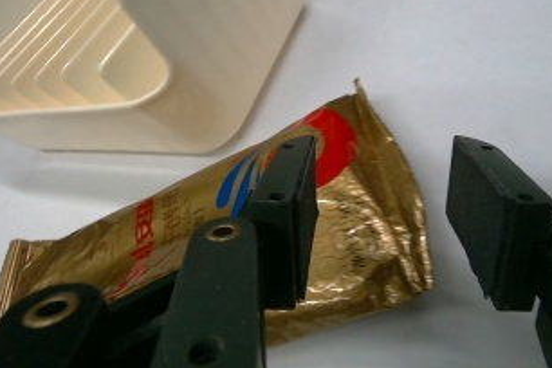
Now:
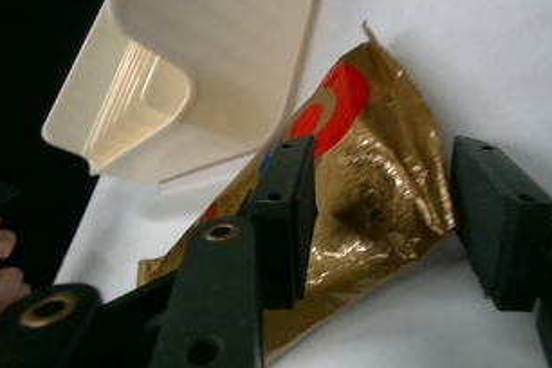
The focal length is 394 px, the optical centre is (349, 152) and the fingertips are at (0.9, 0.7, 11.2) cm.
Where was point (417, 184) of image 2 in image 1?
[400, 243]
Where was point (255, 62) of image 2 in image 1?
[230, 71]
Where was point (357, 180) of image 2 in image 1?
[343, 225]
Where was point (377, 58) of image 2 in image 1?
[365, 115]
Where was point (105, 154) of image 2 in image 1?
out of view
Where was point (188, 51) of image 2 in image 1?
[174, 39]
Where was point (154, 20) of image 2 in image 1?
out of view
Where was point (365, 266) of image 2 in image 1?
[339, 304]
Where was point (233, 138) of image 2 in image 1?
[182, 136]
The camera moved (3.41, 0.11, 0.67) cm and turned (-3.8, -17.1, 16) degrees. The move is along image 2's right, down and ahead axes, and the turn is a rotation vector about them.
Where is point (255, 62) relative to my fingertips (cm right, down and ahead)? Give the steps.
In image 1: (230, 71)
Lens distortion: small
Corrected for the turn = (230, 71) rotated by (3.8, 17.1, -16) degrees = (329, 67)
Disparity in x = 329 - 255 = 74 px
Pixels from centre = 329 - 349 = -20 px
Depth = (focal length * move right - pixels from centre * move ahead) / disparity = (394 * 3.41 - (-20) * 0.67) / 74 = (1343.54 - (-13.4)) / 74 = 1356.94 / 74 = 18.3 cm
Right of the camera = (x - centre x) * depth / focal length = (255 - 349) * 18.3 / 394 = -4.4 cm
Down from the camera = (y - centre y) * depth / focal length = (62 - 152) * 18.3 / 394 = -4.2 cm
From the fingertips = (right, down, depth) - fingertips = (-4.4, -4.2, 18.3) - (0.9, 0.7, 11.2) = (-5.3, -4.9, 7.1) cm
Between the fingers? no
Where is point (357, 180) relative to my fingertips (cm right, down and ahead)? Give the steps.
In image 1: (343, 225)
Lens distortion: small
Corrected for the turn = (343, 225) rotated by (3.8, 17.1, -16) degrees = (480, 183)
Disparity in x = 480 - 357 = 123 px
Pixels from centre = 480 - 349 = 131 px
Depth = (focal length * move right - pixels from centre * move ahead) / disparity = (394 * 3.41 - 131 * 0.67) / 123 = (1343.54 - 87.77) / 123 = 1255.77 / 123 = 10.2 cm
Right of the camera = (x - centre x) * depth / focal length = (357 - 349) * 10.2 / 394 = 0.2 cm
Down from the camera = (y - centre y) * depth / focal length = (180 - 152) * 10.2 / 394 = 0.7 cm
From the fingertips = (right, down, depth) - fingertips = (0.2, 0.7, 10.2) - (0.9, 0.7, 11.2) = (-0.7, 0.0, -1.0) cm
Between the fingers? yes
